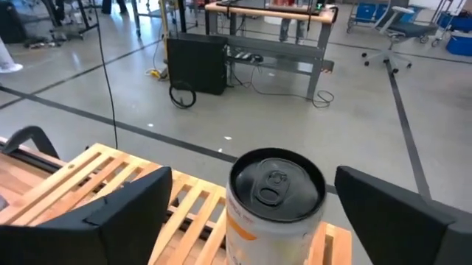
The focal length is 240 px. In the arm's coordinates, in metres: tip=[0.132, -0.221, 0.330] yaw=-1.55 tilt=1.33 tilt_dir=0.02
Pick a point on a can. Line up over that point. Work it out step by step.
Can: pixel (276, 188)
Spot straight below the gripper: (254, 209)
Gap right in the image ≈ 0.013 m
Gap up in the image ≈ 0.015 m
Image right, in the arm's axes = (cos(yaw), sin(yaw)) = (cos(-1.55), sin(-1.55)) = (0.021, -1.000)
Image up, in the arm's axes = (-sin(yaw), cos(yaw)) = (1.000, 0.021)
Move = gap right × image right + gap up × image up = 0.013 × (0.021, -1.000) + 0.015 × (1.000, 0.021) = (0.015, -0.013) m
Goal = tip + move = (0.132, -0.221) + (0.015, -0.013) = (0.147, -0.234) m
Distance to move = √(0.015² + (-0.013)²) = 0.01985 m
Lined up before the move (within 0.02 m)? 0.01985 < 0.02, so yes
